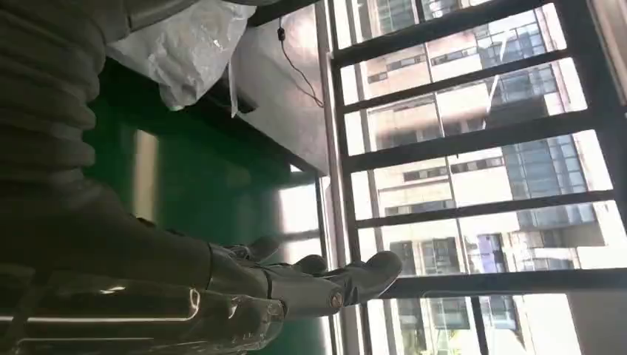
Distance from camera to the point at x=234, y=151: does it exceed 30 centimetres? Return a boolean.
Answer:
True
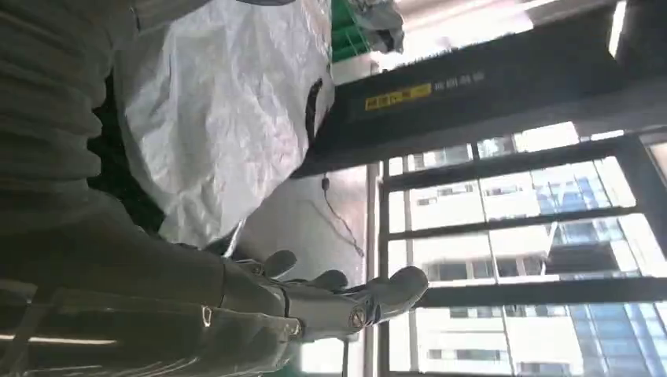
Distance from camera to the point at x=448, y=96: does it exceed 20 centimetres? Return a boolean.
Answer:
True
